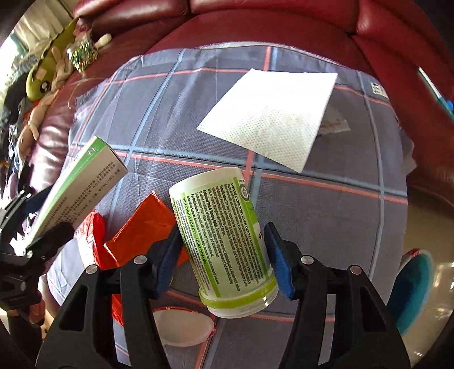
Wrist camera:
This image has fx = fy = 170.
how far away is the white-and-green bottle at pixel (224, 241) from the white tissue at pixel (269, 113) Around 0.148 m.
Estimate the white-and-green bottle at pixel (224, 241)'s real width, not how big it looks in the image. 0.044 m or so.
Range to the white tissue at pixel (269, 113)? Roughly 0.177 m.
From this vantage point, how far off is the white-and-green bottle at pixel (224, 241)? Maybe 0.087 m.
